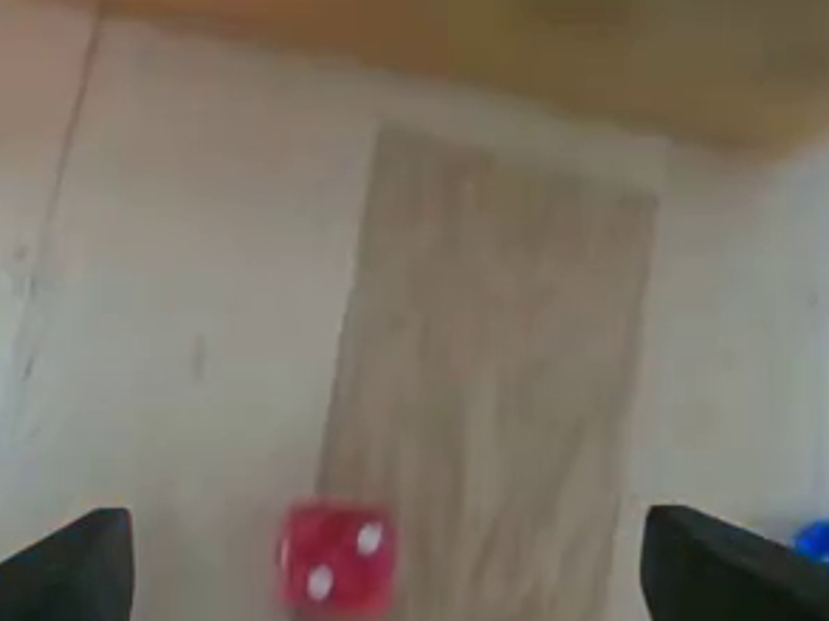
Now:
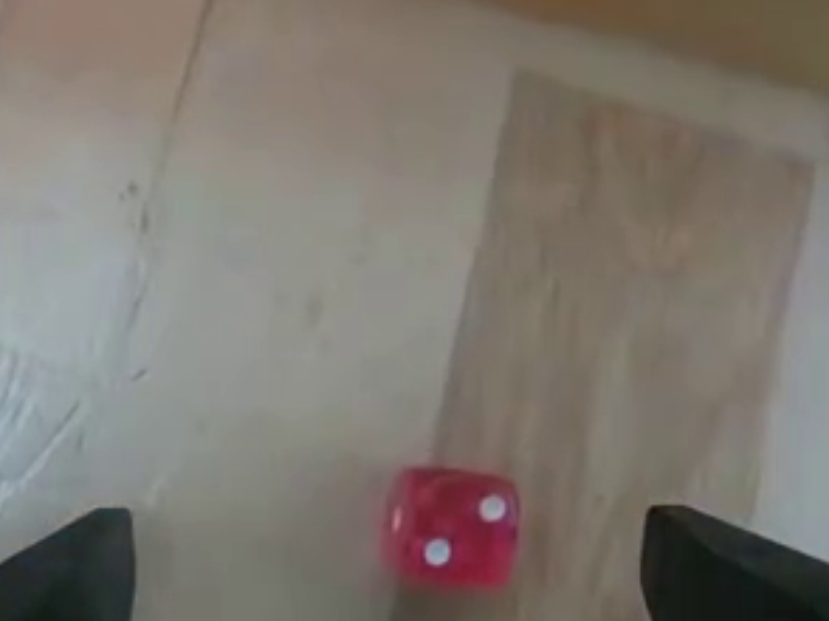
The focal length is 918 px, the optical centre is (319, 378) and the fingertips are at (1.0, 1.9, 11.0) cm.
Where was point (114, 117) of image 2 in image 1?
[0, 186]
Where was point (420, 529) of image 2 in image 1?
[305, 562]
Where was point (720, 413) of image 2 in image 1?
[583, 432]
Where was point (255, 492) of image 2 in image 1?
[152, 535]
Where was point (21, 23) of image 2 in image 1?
out of view
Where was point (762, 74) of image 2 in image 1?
[604, 117]
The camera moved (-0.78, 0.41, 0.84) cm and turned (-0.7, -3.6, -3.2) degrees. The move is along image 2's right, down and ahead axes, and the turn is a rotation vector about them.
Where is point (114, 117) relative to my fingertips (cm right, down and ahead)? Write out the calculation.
Match in image 1: (0, 186)
Lens distortion: small
With the camera's turn undone = (0, 186) rotated by (0.7, 3.6, 3.2) degrees = (74, 162)
Shift in y = 162 - 117 = 45 px
Pixels from centre = 162 - 378 = -216 px
Depth = (focal length · move down - pixels from centre · move ahead) / shift = (918 · 0.41 - (-216) · 0.84) / 45 = (376.38 - (-181.44)) / 45 = 557.82 / 45 = 12.4 cm
Right of the camera = (x - centre x) · depth / focal length = (114 - 319) · 12.4 / 918 = -2.8 cm
Down from the camera = (y - centre y) · depth / focal length = (117 - 378) · 12.4 / 918 = -3.5 cm
From the fingertips = (right, down, depth) - fingertips = (-2.8, -3.5, 12.4) - (1.0, 1.9, 11.0) = (-3.8, -5.4, 1.4) cm
Between the fingers? no
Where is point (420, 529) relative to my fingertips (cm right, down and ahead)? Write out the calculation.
Match in image 1: (305, 562)
Lens distortion: small
With the camera's turn undone = (305, 562) rotated by (0.7, 3.6, 3.2) degrees = (353, 551)
Shift in x = 353 - 420 = -67 px
Pixels from centre = 353 - 319 = 34 px
Depth = (focal length · move right - pixels from centre · move ahead) / shift = (918 · (-0.78) - 34 · 0.84) / (-67) = (-716.04 - 28.56) / (-67) = -744.6 / (-67) = 11.1 cm
Right of the camera = (x - centre x) · depth / focal length = (420 - 319) · 11.1 / 918 = 1.2 cm
Down from the camera = (y - centre y) · depth / focal length = (529 - 378) · 11.1 / 918 = 1.8 cm
From the fingertips = (right, down, depth) - fingertips = (1.2, 1.8, 11.1) - (1.0, 1.9, 11.0) = (0.2, -0.1, 0.1) cm
Between the fingers? yes
